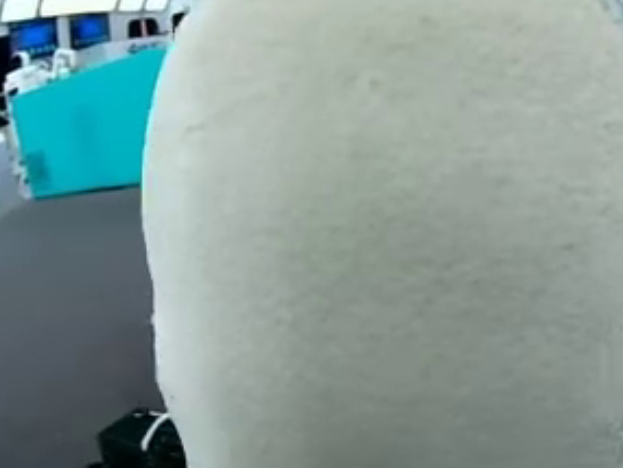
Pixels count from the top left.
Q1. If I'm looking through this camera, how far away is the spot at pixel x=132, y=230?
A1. 36.2 centimeters

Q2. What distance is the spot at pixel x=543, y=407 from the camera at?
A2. 3.8 centimeters

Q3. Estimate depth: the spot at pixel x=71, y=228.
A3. 40.4 centimeters

